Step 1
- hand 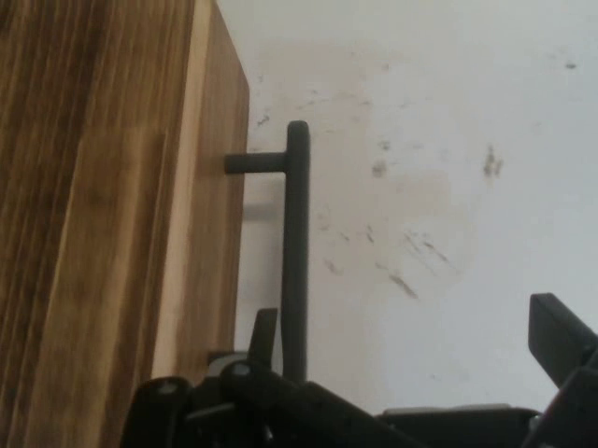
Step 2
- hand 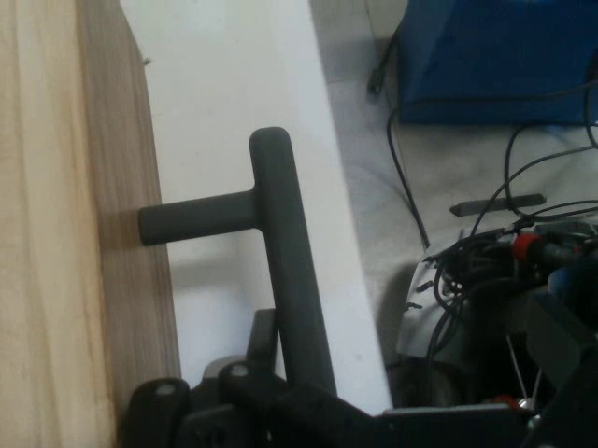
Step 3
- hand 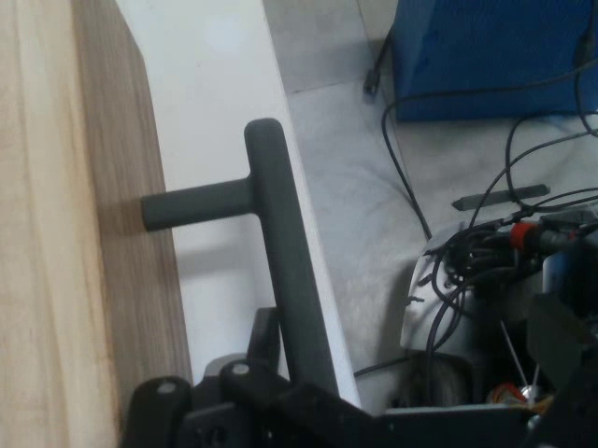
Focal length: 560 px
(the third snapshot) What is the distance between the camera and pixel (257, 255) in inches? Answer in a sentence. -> Measured from the camera, pixel (257, 255) is 10.6 inches away.
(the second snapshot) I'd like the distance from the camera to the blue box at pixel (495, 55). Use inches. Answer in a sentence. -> The blue box at pixel (495, 55) is at a depth of 28.4 inches.
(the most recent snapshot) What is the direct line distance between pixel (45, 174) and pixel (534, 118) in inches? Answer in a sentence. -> The real-world distance between pixel (45, 174) and pixel (534, 118) is approximately 34.9 inches.
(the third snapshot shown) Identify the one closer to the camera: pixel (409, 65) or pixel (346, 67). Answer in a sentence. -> Between pixel (346, 67) and pixel (409, 65), the nearer to the camera turns out to be pixel (409, 65).
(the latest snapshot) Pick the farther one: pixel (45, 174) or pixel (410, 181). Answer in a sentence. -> Seen from the camera, of pixel (45, 174) and pixel (410, 181) the further one is pixel (410, 181).
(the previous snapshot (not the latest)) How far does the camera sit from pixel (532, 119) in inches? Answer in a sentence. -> The distance from the camera to pixel (532, 119) is 34.5 inches.
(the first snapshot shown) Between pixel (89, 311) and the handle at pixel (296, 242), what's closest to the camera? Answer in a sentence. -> Between pixel (89, 311) and the handle at pixel (296, 242), the one that comes first in depth is pixel (89, 311).
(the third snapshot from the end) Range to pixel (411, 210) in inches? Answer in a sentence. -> Looking through the camera, pixel (411, 210) is about 16.1 inches away.
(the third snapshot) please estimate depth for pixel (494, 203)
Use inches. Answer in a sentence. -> The distance from the camera to pixel (494, 203) is 33.5 inches.
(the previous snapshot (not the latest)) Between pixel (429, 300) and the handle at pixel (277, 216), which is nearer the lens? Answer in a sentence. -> Out of the handle at pixel (277, 216) and pixel (429, 300), closest to the camera is the handle at pixel (277, 216).
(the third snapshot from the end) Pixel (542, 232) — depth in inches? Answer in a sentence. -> Pixel (542, 232) has a depth from the camera of 15.3 inches.
